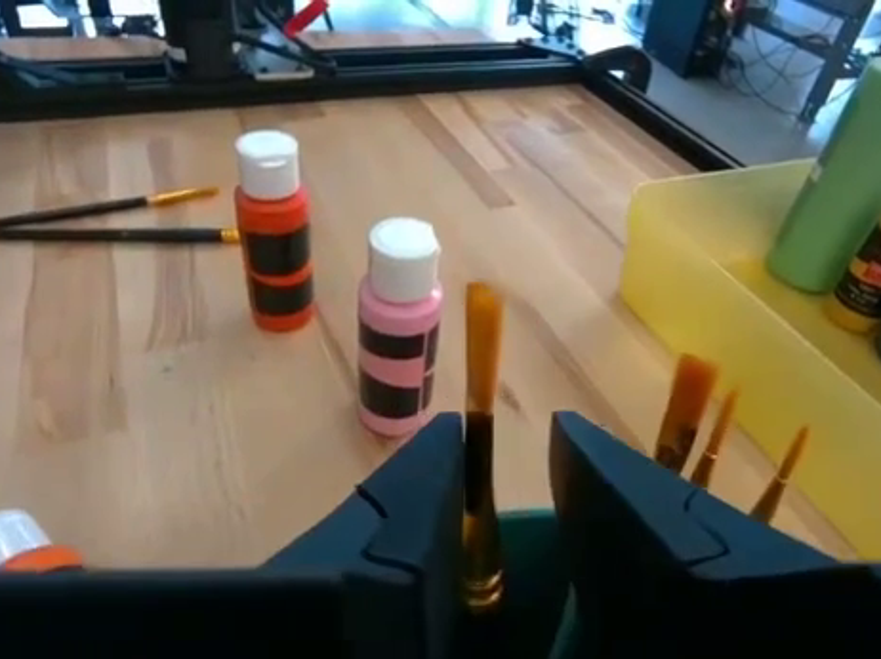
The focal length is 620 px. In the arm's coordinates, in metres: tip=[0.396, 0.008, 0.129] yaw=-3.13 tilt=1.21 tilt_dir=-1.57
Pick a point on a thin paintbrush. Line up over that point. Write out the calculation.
Thin paintbrush: at (685, 425)
Where the gripper would land: (511, 493)
Offset right in the picture: about 0.029 m
Offset up in the picture: about 0.004 m
Picture right, in the arm's axes = (cos(yaw), sin(yaw)) = (cos(-3.13), sin(-3.13)) = (-1.000, -0.012)
Picture up, in the arm's axes = (-sin(yaw), cos(yaw)) = (0.012, -1.000)
Move = offset right * picture right + offset up * picture up = 0.029 * (-1.000, -0.012) + 0.004 * (0.012, -1.000) = (-0.029, -0.004) m
Target = tip + move = (0.396, 0.008) + (-0.029, -0.004) = (0.367, 0.004) m
Length of the move = sqrt((-0.029)^2 + (-0.004)^2) = 0.029 m
Lined up before the move (within 0.02 m)? 0.029 >= 0.02, so no
